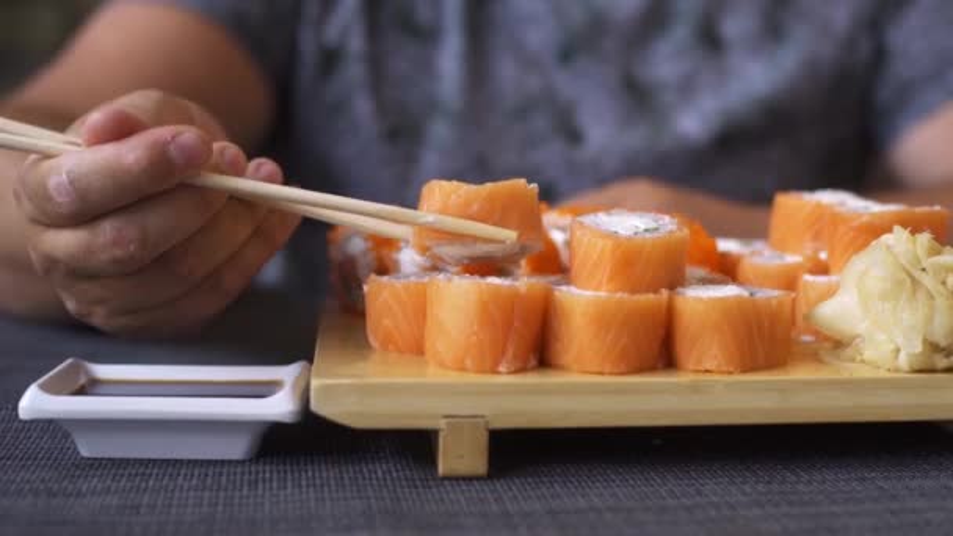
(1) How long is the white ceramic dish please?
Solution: Approximately 0.090 m
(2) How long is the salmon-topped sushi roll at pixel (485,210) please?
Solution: Approximately 0.044 m
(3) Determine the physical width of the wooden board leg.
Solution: Approximately 0.017 m
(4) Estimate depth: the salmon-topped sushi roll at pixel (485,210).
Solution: Approximately 0.535 m
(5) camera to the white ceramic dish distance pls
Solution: Approximately 0.485 m
